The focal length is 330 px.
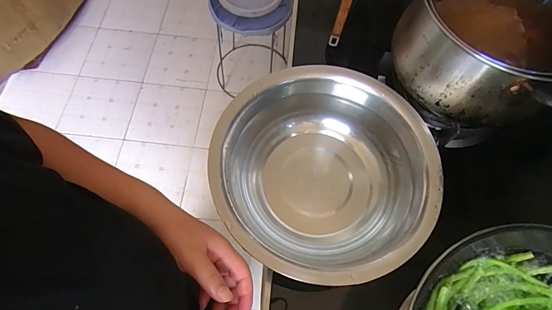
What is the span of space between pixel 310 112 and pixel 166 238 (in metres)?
0.315

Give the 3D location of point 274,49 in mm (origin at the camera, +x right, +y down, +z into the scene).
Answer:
(-8, -459, 1434)

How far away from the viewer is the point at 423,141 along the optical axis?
47.2cm

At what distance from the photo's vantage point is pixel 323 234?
478 mm

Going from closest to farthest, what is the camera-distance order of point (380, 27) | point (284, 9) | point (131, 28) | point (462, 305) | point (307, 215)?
point (462, 305) < point (307, 215) < point (380, 27) < point (284, 9) < point (131, 28)

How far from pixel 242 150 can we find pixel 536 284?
39.4 centimetres

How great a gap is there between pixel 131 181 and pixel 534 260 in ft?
1.520

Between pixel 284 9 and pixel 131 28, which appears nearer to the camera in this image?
pixel 284 9

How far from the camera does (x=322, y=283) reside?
376 mm

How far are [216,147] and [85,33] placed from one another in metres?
1.714

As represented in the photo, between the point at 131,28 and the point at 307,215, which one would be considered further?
the point at 131,28

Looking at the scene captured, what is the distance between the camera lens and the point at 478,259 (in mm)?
382

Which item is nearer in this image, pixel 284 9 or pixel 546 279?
pixel 546 279

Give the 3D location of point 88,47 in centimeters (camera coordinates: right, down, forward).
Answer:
(-97.4, -55.9, 171.2)

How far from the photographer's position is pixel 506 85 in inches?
16.02

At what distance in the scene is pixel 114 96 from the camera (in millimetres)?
1541

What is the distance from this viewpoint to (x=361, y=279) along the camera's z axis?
0.379 meters

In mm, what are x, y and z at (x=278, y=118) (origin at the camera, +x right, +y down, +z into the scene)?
(4, -58, 526)

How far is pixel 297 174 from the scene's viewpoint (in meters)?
0.516

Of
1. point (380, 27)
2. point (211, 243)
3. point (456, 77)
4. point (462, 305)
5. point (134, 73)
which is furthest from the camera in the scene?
point (134, 73)

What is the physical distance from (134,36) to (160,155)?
0.736 metres

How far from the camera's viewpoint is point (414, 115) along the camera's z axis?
478 mm

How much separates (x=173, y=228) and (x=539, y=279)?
410 millimetres
